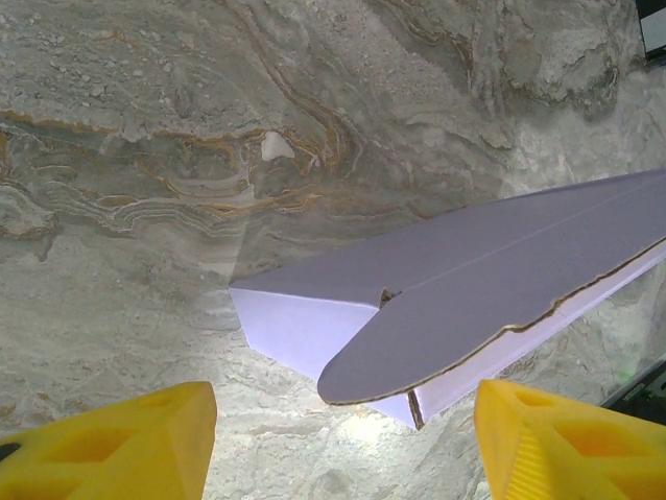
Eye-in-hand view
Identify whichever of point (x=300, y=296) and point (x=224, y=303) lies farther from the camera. point (x=224, y=303)
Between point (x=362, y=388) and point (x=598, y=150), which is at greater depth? point (x=598, y=150)
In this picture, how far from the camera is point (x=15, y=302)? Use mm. 184
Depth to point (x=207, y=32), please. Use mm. 234
